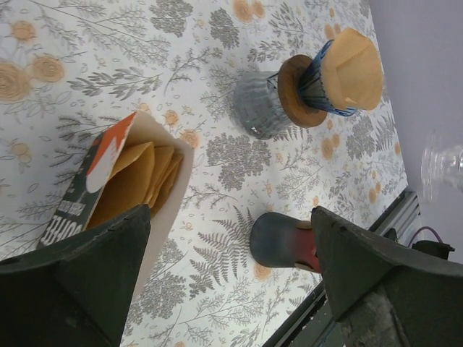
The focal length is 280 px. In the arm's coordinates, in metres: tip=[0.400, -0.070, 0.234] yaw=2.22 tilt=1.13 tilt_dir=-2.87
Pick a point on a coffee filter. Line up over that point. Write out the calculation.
Coffee filter: pixel (134, 181)
Where the gripper would land: (111, 211)
Error right in the picture ≈ -0.009 m (as if seen from straight overhead; perspective puts the point's pixel right of the landing spot)
Error up in the picture ≈ 0.027 m
Picture right, in the arm's axes = (cos(yaw), sin(yaw)) = (cos(2.22), sin(2.22)) = (-0.605, 0.797)
Picture up, in the arm's axes = (-sin(yaw), cos(yaw)) = (-0.797, -0.605)
Move = error right × picture right + error up × picture up = -0.009 × (-0.605, 0.797) + 0.027 × (-0.797, -0.605) = (-0.016, -0.024) m
Goal = tip + move = (0.400, -0.070) + (-0.016, -0.024) = (0.384, -0.094) m
Distance to move = √((-0.016)² + (-0.024)²) = 0.029 m
Already lined up (within 0.02 m)? 0.029 ≥ 0.02, so no
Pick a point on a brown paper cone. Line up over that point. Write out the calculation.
Brown paper cone: pixel (354, 66)
Where the gripper would land: (111, 211)
Error right in the picture ≈ 0.243 m
Error up in the picture ≈ 0.192 m
Picture right, in the arm's axes = (cos(yaw), sin(yaw)) = (cos(2.22), sin(2.22)) = (-0.605, 0.797)
Picture up, in the arm's axes = (-sin(yaw), cos(yaw)) = (-0.797, -0.605)
Move = error right × picture right + error up × picture up = 0.243 × (-0.605, 0.797) + 0.192 × (-0.797, -0.605) = (-0.300, 0.078) m
Goal = tip + move = (0.400, -0.070) + (-0.300, 0.078) = (0.100, 0.008) m
Distance to move = √((-0.300)² + 0.078²) = 0.310 m
Already lined up (within 0.02 m)? 0.310 ≥ 0.02, so no
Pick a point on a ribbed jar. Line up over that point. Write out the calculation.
Ribbed jar: pixel (260, 108)
Where the gripper would land: (111, 211)
Error right in the picture ≈ 0.173 m
Error up in the picture ≈ 0.146 m
Picture right, in the arm's axes = (cos(yaw), sin(yaw)) = (cos(2.22), sin(2.22)) = (-0.605, 0.797)
Picture up, in the arm's axes = (-sin(yaw), cos(yaw)) = (-0.797, -0.605)
Move = error right × picture right + error up × picture up = 0.173 × (-0.605, 0.797) + 0.146 × (-0.797, -0.605) = (-0.221, 0.050) m
Goal = tip + move = (0.400, -0.070) + (-0.221, 0.050) = (0.179, -0.020) m
Distance to move = √((-0.221)² + 0.050²) = 0.227 m
Already lined up (within 0.02 m)? 0.227 ≥ 0.02, so no
